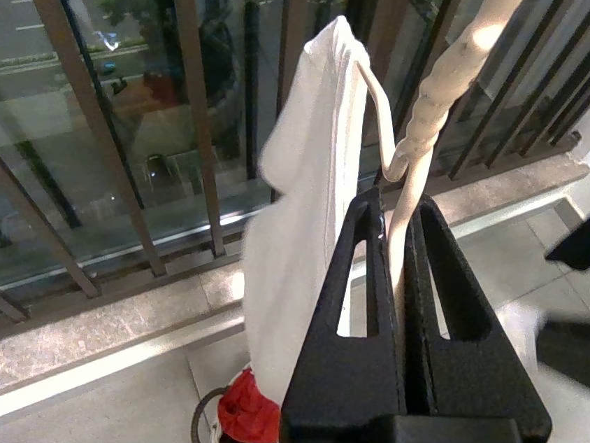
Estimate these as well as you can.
Q: What's the camera's distance to pixel column 482, row 250, in metres? Digits only.
A: 1.452
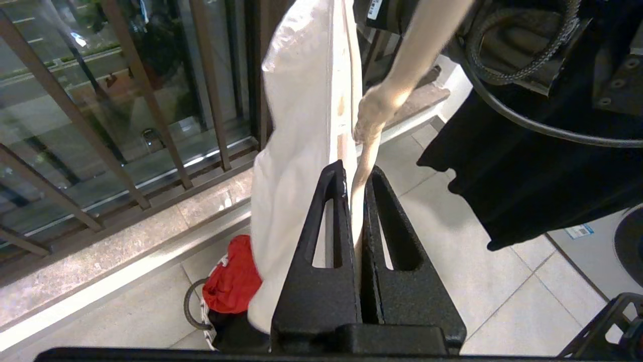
Q: What's the camera's distance to pixel column 104, row 324, in metres? Digits only.
A: 1.060
